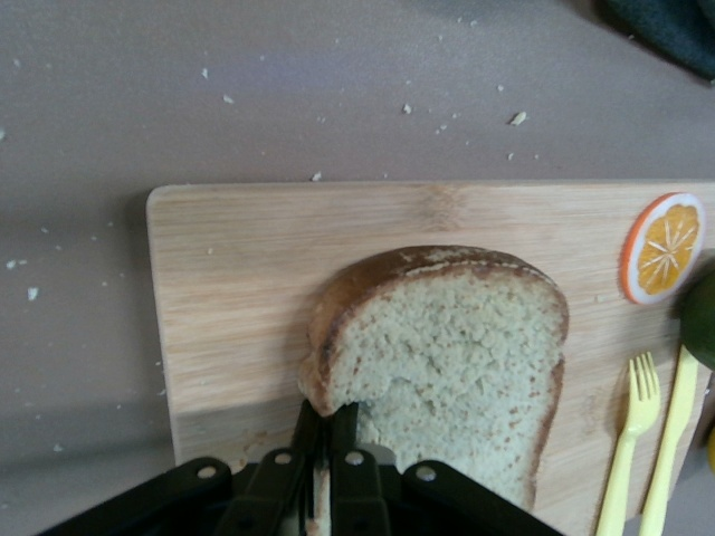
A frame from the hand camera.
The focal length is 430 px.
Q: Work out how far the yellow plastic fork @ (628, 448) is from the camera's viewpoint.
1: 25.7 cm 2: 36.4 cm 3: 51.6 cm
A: 1: 25.7 cm
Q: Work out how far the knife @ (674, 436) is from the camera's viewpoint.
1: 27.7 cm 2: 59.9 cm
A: 1: 27.7 cm
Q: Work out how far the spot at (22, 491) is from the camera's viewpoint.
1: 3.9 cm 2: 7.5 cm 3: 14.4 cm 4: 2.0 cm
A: 3: 14.4 cm
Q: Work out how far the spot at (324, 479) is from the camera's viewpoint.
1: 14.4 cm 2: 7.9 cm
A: 1: 14.4 cm
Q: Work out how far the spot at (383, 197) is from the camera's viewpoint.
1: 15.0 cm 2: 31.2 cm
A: 1: 15.0 cm
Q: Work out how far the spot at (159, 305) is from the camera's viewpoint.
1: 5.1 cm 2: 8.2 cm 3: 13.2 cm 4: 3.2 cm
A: 3: 13.2 cm
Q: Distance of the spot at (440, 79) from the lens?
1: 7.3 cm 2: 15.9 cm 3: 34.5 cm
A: 2: 15.9 cm
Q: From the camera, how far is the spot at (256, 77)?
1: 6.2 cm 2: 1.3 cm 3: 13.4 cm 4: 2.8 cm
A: 3: 13.4 cm
